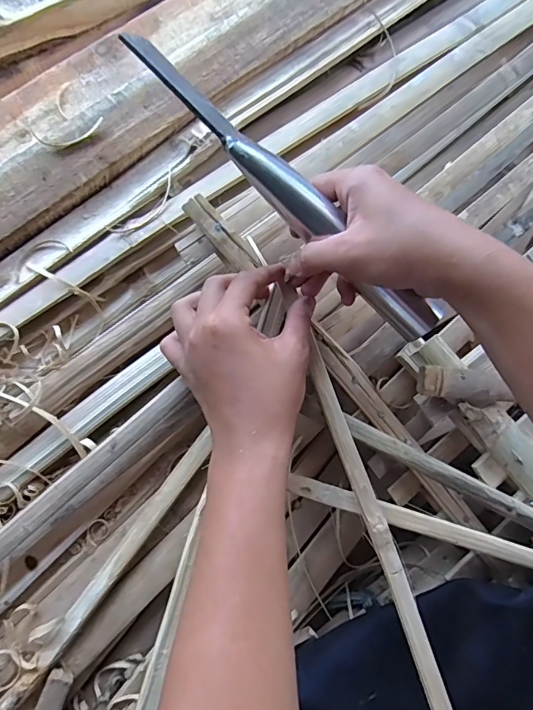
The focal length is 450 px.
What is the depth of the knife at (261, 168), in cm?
29.9
